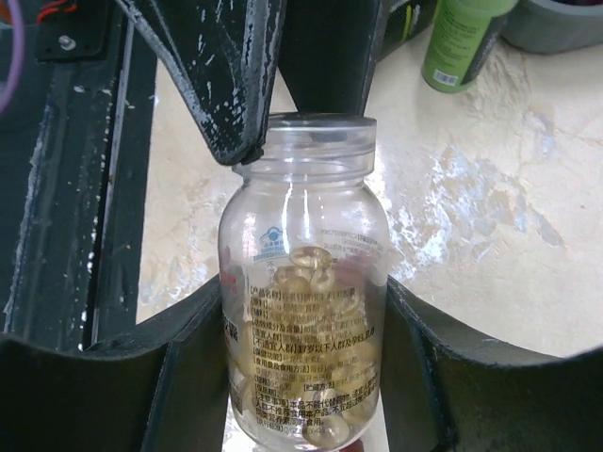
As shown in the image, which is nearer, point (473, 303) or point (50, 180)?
point (473, 303)

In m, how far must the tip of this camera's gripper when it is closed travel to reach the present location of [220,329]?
0.050

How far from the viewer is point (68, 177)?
1.082 ft

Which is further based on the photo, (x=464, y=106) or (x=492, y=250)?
(x=464, y=106)

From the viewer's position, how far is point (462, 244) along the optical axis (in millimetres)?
290

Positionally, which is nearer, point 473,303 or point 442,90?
point 473,303

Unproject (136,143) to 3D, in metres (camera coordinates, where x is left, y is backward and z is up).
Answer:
(0.160, -0.341, 0.082)

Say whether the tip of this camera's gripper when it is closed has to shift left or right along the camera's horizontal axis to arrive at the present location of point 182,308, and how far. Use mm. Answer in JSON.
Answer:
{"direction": "left", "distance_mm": 32}

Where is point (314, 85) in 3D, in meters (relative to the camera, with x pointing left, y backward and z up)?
(-0.002, -0.119, 0.047)

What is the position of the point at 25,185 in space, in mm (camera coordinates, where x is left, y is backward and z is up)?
(254, -328, 42)

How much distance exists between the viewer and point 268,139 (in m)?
0.086

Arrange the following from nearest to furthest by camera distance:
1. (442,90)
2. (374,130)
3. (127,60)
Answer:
(374,130) < (442,90) < (127,60)

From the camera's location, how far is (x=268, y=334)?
9.6 centimetres

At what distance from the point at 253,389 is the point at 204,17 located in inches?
3.54

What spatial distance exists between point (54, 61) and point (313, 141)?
1.339 ft

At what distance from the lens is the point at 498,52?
336 mm

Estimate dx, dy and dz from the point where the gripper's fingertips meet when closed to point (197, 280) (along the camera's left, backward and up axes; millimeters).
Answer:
(89, -149, -21)

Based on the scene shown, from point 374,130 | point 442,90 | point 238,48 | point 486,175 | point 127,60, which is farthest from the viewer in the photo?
point 127,60

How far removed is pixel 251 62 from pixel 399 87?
29.6 cm

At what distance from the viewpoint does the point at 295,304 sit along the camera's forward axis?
0.093 metres

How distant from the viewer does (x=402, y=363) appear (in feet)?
0.315

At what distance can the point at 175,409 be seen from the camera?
70mm

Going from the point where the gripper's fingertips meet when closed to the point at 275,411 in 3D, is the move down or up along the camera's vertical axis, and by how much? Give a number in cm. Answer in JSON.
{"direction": "down", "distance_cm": 3.1}

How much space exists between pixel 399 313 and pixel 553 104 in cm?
31.6

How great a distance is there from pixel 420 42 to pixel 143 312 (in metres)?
0.343

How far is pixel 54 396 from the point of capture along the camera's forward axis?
1.62 inches

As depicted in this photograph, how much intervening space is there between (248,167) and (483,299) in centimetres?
24.5
